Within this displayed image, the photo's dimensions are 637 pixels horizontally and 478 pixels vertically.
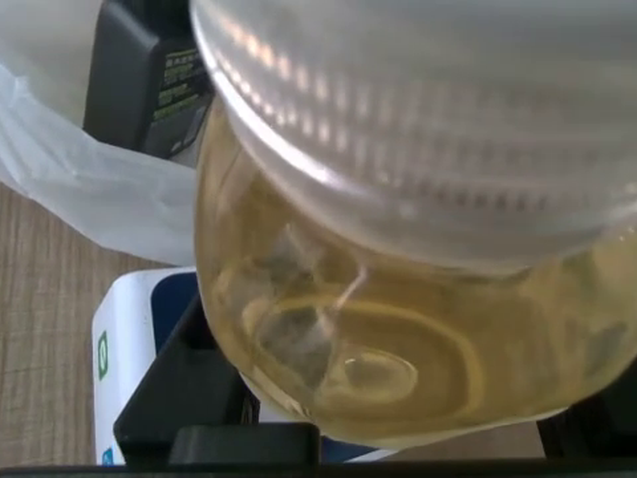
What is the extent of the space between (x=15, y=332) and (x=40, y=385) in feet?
0.078

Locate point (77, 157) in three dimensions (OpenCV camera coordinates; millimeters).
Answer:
(-99, -34, 184)

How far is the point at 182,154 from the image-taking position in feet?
0.872

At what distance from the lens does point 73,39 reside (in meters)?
0.253

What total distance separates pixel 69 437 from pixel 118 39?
167 mm

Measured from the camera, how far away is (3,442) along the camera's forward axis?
0.522 feet

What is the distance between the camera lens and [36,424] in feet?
0.546

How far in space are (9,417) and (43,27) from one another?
19.9cm

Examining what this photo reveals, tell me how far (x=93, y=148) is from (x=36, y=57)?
9.2cm

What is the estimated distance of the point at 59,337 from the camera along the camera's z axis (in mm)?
184

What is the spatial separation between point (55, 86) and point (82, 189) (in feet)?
0.278

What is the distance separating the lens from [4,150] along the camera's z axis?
0.631 feet

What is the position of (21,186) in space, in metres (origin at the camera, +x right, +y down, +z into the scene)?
(-0.133, -0.024, 0.201)

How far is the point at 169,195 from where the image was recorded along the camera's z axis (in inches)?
8.17

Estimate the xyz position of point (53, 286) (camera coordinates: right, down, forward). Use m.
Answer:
(-0.115, 0.020, 0.193)

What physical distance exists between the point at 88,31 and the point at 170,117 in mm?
83

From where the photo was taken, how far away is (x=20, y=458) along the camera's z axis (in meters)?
0.159

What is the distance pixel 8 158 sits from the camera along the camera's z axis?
19.3 centimetres
